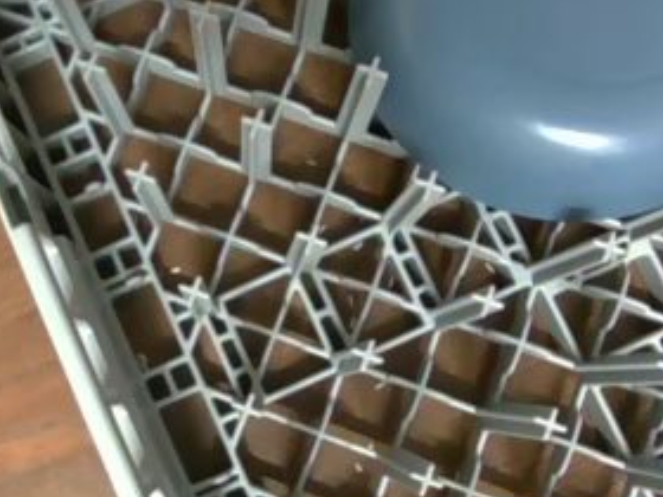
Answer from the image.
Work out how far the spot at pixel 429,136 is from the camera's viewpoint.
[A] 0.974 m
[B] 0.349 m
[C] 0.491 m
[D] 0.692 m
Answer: [B]
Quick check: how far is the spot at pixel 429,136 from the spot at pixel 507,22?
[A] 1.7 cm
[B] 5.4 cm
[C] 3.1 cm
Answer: [B]
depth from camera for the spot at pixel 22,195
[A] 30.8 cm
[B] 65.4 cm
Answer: [A]
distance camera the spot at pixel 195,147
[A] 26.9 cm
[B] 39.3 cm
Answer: [B]
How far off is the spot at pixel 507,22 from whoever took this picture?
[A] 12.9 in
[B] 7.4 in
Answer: [A]
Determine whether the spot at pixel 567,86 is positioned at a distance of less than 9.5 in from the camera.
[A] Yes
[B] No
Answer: [B]
